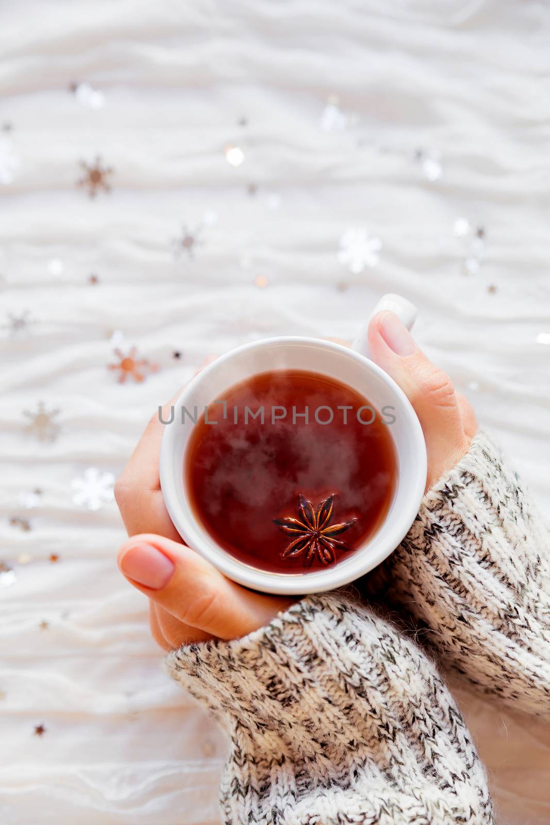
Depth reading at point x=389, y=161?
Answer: 37.9 centimeters
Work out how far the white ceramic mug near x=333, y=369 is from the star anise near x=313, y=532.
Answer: 5.8 centimeters
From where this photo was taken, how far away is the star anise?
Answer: 27.9 centimeters
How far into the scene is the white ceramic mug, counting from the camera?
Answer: 28.1 centimeters
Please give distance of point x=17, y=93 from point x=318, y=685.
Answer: 30.0 centimeters
